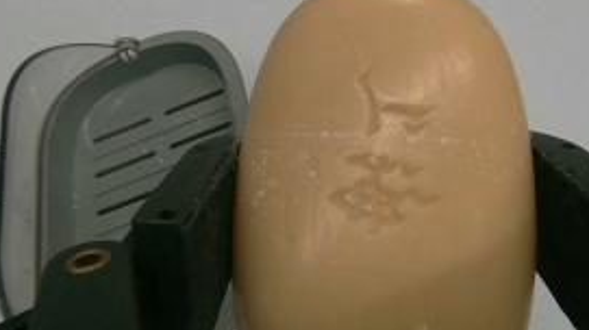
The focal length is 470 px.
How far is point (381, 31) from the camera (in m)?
0.09
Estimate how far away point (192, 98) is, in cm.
18.9
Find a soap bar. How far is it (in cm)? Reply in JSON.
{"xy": [383, 252], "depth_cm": 7.3}
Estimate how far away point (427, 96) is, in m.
0.08
